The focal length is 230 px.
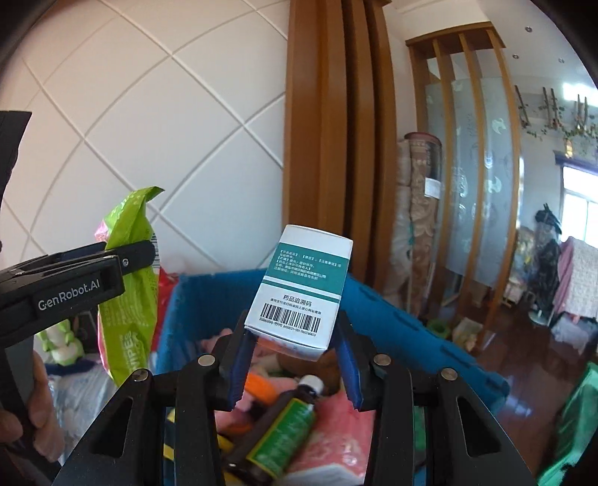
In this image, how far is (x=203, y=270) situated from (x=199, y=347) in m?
0.368

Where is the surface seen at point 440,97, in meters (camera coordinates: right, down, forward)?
(0.868, -0.940, 0.921)

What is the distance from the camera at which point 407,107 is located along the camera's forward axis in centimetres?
99.8

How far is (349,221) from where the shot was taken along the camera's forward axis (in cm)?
84.9

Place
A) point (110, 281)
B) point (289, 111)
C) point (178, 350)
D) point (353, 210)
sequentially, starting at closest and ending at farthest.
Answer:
point (110, 281), point (178, 350), point (289, 111), point (353, 210)

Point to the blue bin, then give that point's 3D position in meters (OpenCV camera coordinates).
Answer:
(411, 329), at (0.194, 0.122, 0.333)

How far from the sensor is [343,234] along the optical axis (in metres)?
0.864

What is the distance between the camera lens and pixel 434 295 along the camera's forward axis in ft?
3.939

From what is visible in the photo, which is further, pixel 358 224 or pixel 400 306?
pixel 400 306

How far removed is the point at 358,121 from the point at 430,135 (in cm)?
48.2

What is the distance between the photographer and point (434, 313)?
1232 mm

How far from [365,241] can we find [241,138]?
0.598 m

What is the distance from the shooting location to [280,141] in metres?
0.767

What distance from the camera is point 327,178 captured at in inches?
28.81

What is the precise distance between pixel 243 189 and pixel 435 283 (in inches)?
45.79

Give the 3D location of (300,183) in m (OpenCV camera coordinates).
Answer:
(0.021, -0.235, 0.731)

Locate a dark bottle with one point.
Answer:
(277, 430)

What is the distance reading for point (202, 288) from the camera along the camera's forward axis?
0.537m

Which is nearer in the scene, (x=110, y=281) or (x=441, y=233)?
(x=110, y=281)
